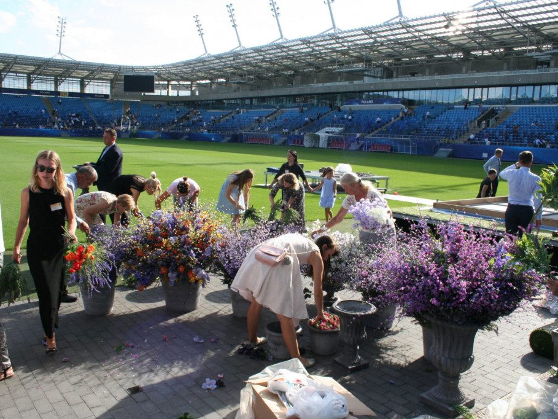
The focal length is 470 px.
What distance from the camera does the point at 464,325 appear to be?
148 inches

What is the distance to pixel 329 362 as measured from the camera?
15.8 feet

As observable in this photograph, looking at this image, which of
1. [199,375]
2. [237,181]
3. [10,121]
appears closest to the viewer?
[199,375]

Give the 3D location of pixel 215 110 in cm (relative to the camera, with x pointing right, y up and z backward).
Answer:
(-1032, 1609, -7648)

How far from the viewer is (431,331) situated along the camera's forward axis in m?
4.19

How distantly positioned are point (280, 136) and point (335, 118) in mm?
7292

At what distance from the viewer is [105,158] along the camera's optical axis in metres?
8.41

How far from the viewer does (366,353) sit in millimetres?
5076

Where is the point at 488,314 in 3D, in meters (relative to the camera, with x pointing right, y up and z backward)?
(1.70, -0.85, -3.75)

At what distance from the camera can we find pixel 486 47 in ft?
150

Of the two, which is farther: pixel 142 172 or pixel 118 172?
pixel 142 172

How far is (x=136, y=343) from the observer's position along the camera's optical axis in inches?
201

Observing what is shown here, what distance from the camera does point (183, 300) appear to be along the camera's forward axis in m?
6.01

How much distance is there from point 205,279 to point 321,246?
1.57m

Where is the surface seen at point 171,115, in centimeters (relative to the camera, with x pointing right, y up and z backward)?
(-1780, 1553, -7778)

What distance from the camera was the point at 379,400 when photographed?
412 centimetres

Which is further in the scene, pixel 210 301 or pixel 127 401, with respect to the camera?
pixel 210 301

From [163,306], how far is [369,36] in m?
44.7

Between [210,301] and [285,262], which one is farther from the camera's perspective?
[210,301]

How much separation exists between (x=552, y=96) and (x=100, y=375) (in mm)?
49848

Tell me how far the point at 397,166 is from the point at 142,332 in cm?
2520

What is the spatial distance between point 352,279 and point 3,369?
3638 millimetres

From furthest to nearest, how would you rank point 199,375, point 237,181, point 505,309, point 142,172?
point 142,172 → point 237,181 → point 199,375 → point 505,309
